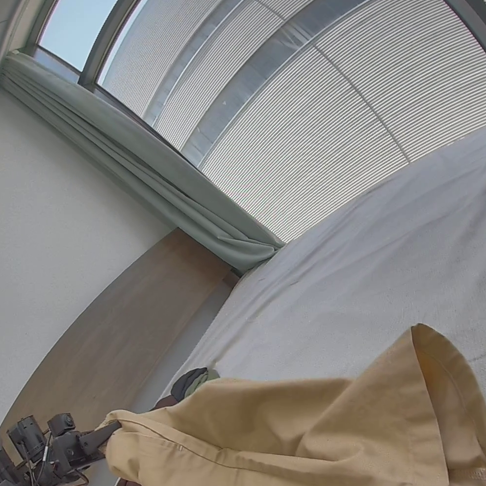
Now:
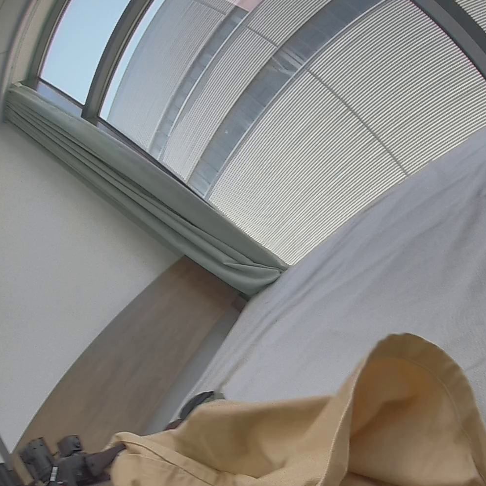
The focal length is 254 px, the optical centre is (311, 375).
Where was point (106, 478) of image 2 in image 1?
[99, 457]
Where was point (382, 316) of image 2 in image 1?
[387, 302]
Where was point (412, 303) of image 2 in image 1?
[418, 292]
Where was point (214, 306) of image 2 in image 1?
[205, 281]
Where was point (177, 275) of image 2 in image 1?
[169, 248]
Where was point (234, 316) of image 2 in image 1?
[226, 292]
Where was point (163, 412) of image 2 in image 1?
[152, 387]
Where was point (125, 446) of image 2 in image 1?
[120, 424]
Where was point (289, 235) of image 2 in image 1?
[283, 211]
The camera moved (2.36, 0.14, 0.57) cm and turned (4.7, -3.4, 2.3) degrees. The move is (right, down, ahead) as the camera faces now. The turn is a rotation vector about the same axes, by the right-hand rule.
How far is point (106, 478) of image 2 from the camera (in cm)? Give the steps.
In image 1: (99, 457)
Lens distortion: too large to triangulate
Depth by eye ≈ 30.6 cm
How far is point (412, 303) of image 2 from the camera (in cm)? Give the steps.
In image 1: (418, 292)
Lens distortion: too large to triangulate
Depth by eye ≈ 26.6 cm
